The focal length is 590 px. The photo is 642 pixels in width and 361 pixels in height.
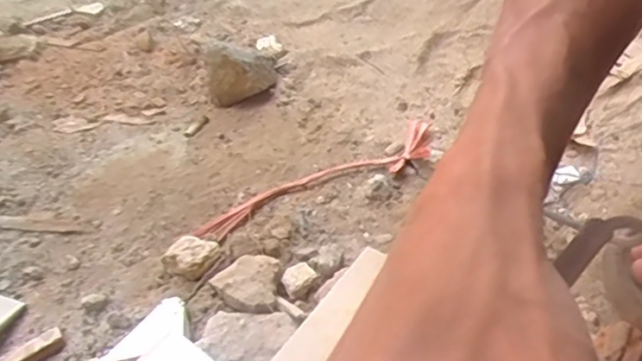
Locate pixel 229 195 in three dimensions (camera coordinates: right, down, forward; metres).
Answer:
(-0.079, 0.013, 0.515)

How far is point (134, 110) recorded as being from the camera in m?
0.638

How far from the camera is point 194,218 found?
50.1 centimetres

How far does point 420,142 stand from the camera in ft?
1.842

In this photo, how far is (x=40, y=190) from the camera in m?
0.541

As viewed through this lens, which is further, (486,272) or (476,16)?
(476,16)

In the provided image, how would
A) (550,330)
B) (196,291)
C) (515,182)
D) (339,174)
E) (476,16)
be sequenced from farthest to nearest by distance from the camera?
(476,16) > (339,174) > (196,291) > (515,182) > (550,330)

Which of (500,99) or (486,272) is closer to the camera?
(486,272)

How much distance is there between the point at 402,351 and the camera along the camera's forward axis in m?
0.162

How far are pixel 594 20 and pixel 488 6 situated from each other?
0.491 meters

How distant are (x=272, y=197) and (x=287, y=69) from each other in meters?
0.215

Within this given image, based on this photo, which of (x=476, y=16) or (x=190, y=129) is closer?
(x=190, y=129)

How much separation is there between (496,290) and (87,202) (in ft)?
1.453

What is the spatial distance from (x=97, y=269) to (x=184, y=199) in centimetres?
9.1

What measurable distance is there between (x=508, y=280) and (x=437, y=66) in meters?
0.519

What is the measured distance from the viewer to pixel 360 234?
48.7cm

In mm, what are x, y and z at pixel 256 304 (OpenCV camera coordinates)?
(-45, 87, 416)

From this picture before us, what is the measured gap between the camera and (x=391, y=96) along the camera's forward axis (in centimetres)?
62.7

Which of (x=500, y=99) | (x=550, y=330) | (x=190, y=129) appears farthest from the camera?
(x=190, y=129)

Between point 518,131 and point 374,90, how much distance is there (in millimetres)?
451

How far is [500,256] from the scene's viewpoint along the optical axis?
16.6cm

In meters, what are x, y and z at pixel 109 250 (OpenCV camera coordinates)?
(-0.174, 0.057, 0.485)

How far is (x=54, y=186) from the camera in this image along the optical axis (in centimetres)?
54.5
